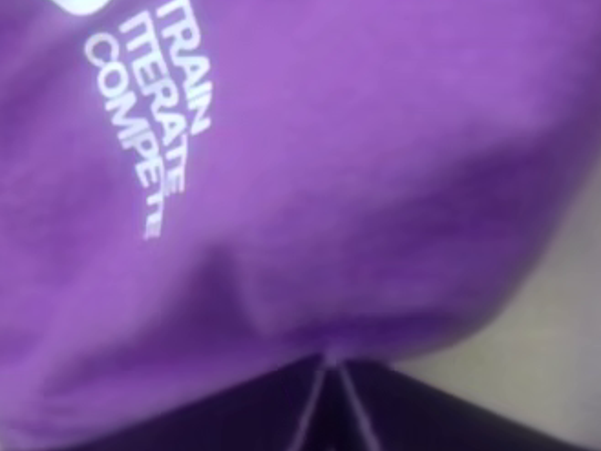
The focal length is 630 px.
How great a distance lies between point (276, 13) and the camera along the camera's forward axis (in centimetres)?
9.0

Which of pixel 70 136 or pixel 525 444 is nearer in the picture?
pixel 525 444

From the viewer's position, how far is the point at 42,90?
0.363ft

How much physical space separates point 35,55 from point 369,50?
0.062 meters

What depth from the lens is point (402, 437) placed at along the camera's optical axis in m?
0.061

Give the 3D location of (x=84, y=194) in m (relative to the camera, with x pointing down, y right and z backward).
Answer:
(-0.006, -0.044, -0.124)

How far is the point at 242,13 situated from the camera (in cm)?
9.3

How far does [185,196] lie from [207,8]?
34 mm

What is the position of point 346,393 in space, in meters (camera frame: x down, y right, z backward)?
(0.022, 0.006, -0.078)

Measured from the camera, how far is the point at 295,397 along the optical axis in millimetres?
75

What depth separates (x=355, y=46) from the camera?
0.087 m

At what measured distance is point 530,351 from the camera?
13.4cm

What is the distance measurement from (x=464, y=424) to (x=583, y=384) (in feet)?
0.294

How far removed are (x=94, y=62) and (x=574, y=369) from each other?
122 millimetres

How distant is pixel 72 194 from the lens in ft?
0.408

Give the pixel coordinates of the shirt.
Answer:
[373,190]

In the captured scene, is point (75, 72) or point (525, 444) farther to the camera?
point (75, 72)
